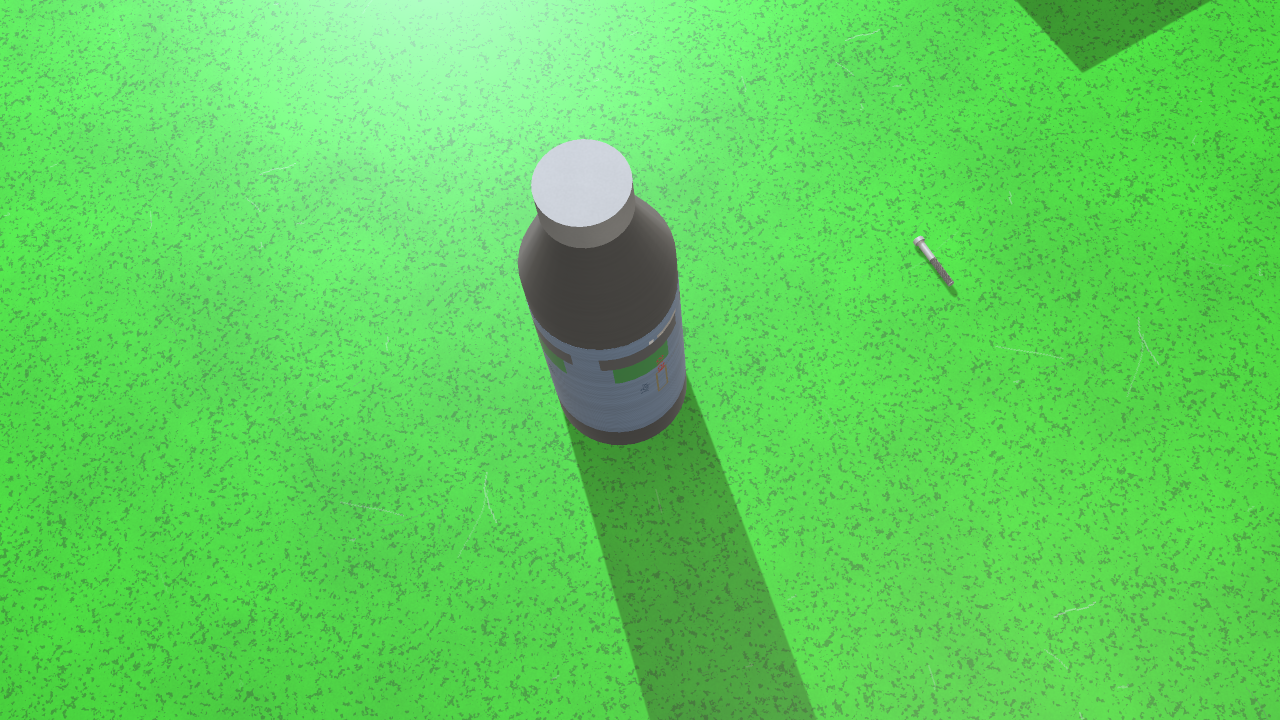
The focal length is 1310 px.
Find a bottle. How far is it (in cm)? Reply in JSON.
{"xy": [604, 295], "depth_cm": 40.8}
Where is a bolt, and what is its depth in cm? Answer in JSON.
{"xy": [933, 259], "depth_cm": 53.7}
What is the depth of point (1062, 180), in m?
0.552
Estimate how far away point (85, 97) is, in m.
0.602
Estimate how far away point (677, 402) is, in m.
0.511
